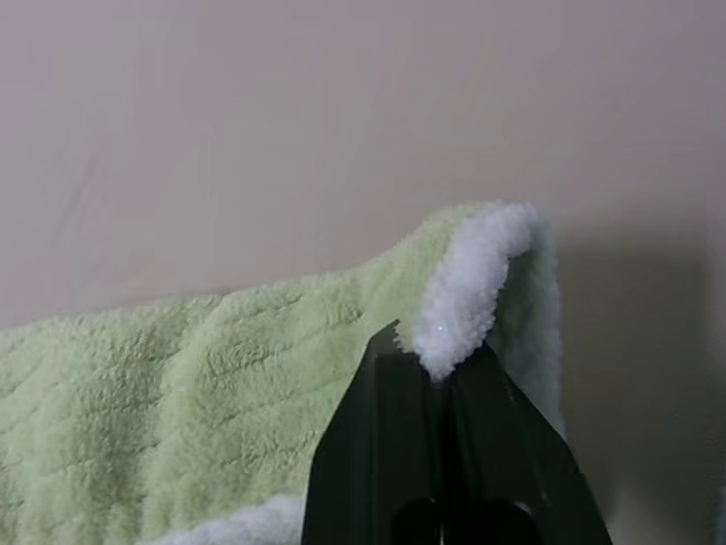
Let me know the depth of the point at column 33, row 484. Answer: 4.5 in
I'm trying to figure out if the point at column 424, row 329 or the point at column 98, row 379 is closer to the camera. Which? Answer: the point at column 424, row 329
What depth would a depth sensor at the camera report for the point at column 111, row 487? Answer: 4.2 in
